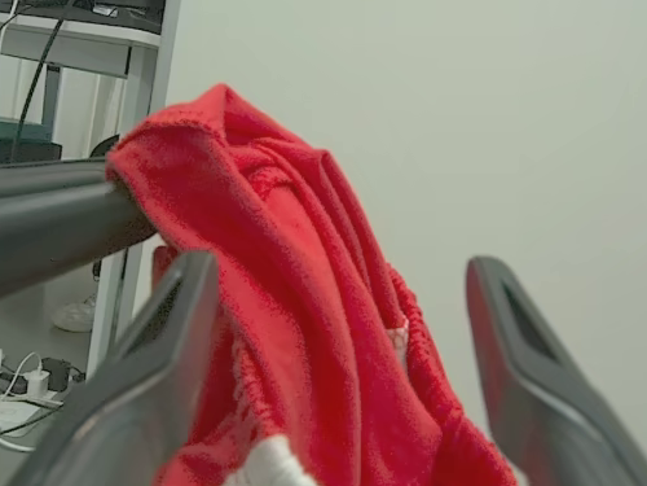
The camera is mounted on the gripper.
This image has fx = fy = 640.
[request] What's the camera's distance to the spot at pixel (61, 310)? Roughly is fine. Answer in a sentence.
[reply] That's 1.90 m.
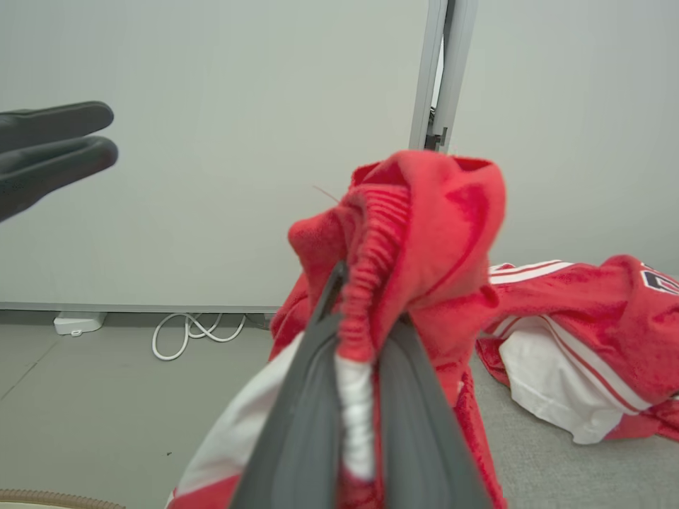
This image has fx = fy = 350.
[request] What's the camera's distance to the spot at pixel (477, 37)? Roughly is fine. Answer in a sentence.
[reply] That's 0.56 m.
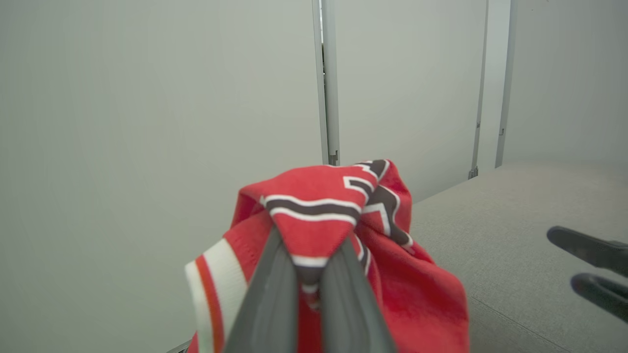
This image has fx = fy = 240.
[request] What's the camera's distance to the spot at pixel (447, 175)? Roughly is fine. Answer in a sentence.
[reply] That's 1.29 m.
